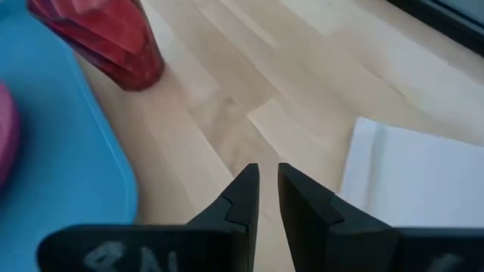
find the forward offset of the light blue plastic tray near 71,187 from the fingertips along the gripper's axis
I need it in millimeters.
About 102 mm along the axis.

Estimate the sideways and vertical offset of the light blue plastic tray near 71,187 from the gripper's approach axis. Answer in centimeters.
It's 17.3 cm left and 7.1 cm down.

